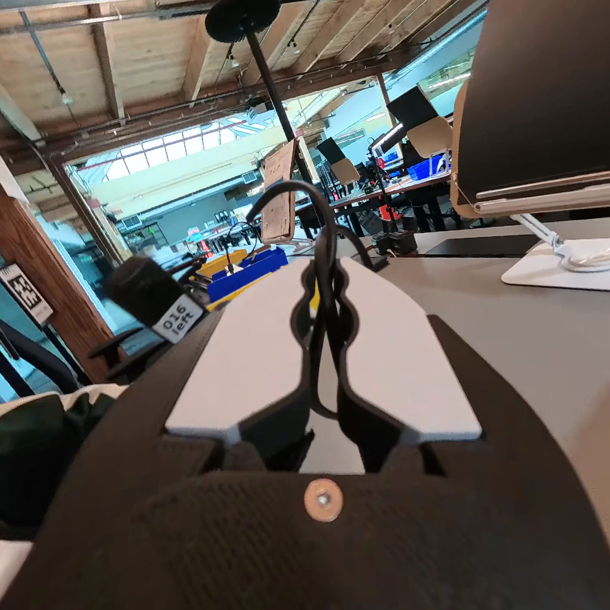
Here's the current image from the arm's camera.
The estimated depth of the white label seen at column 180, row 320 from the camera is 300 mm.
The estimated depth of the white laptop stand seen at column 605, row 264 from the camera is 427 mm.
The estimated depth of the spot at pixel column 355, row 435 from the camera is 78 mm.
